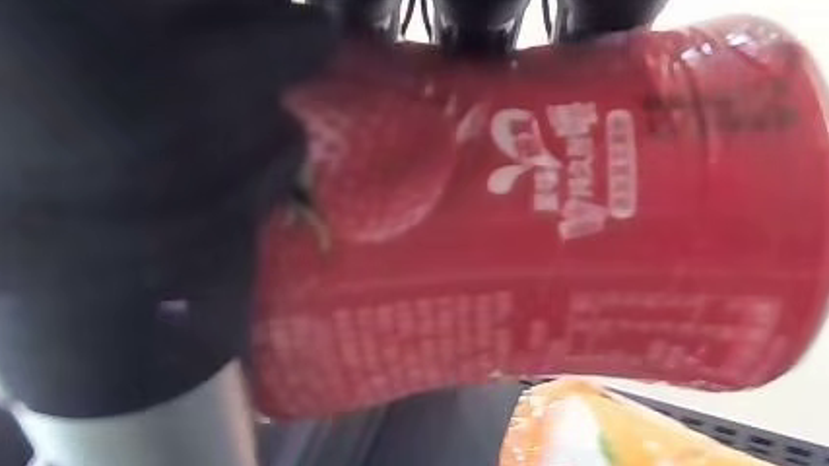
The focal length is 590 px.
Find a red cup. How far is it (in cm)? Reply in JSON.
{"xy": [616, 206], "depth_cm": 7.4}
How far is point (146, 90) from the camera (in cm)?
4.6
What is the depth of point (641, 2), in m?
0.08
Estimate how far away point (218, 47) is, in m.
0.05
